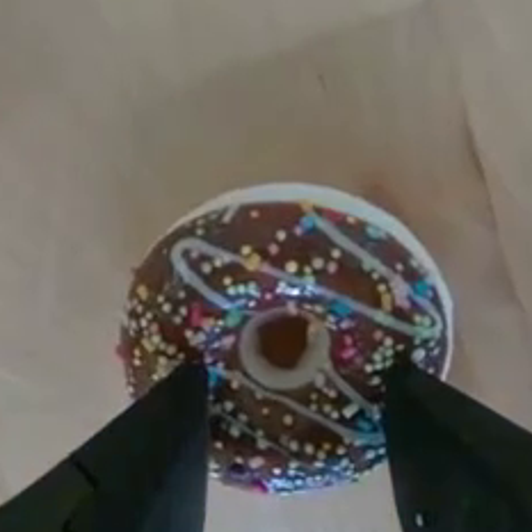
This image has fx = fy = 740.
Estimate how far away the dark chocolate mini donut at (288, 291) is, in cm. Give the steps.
Real span ≈ 3.8 cm
Edges: (181, 223), (378, 420)
Apparent span = √((378 − 181)² + (420 − 223)²) = 279 px
Distance from the camera = focal length × real span ÷ apparent span = 740 × 3.8 ÷ 279 = 10.1 cm
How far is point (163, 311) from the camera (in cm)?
10.2
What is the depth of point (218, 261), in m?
0.099
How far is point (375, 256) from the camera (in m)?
0.098
